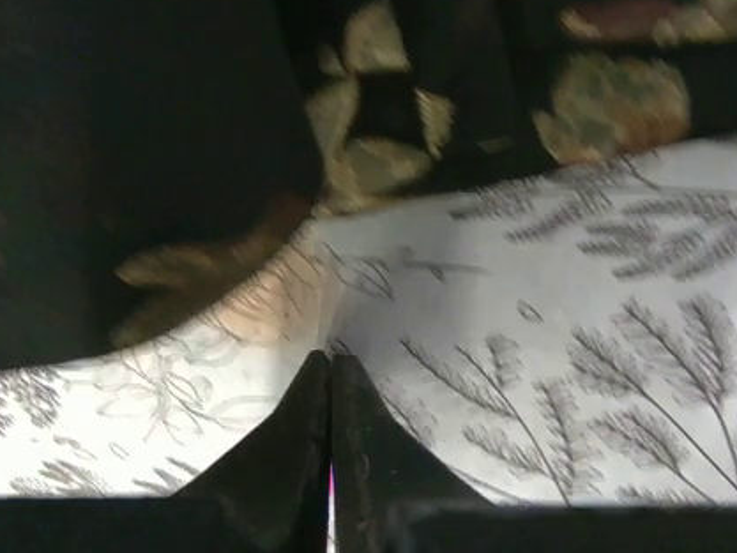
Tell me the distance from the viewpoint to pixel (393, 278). The camera is 14 cm from pixel (393, 278).
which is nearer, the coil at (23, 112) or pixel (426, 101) The coil at (23, 112) is closer.
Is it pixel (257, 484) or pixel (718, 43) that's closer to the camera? It looks like pixel (257, 484) is nearer.
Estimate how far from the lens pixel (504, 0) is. Pixel (504, 0) sits about 10 cm away.
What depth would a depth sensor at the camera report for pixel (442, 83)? Approximately 11 cm.
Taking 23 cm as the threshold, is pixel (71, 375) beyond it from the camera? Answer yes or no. no
